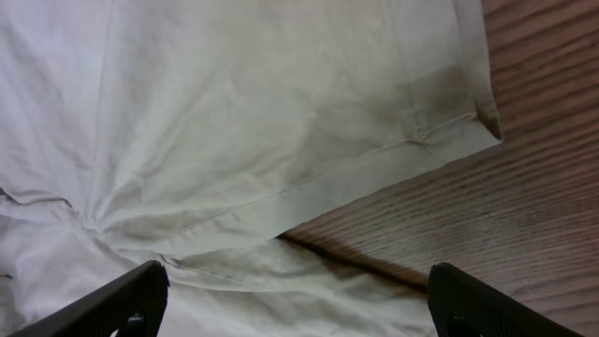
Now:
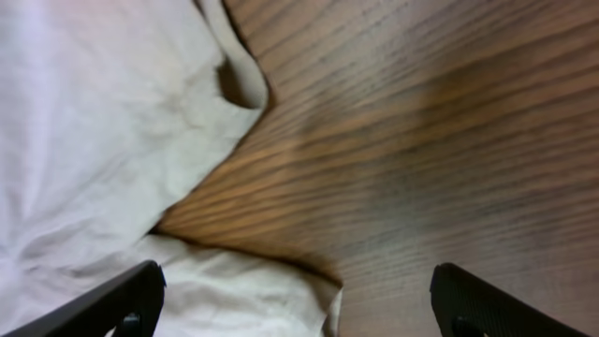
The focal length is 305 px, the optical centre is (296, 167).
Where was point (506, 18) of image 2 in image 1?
out of view
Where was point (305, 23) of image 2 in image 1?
out of view
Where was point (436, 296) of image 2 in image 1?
on the gripper
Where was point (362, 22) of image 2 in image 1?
out of view
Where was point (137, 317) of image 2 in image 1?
on the gripper
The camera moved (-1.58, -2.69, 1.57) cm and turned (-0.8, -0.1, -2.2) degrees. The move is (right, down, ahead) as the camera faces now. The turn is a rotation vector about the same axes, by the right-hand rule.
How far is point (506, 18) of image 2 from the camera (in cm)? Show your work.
Match in image 1: out of view, so can't triangulate
Estimated depth ≈ 12.6 cm
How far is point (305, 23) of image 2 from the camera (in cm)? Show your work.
Match in image 1: out of view, so can't triangulate
Estimated depth ≈ 15.1 cm
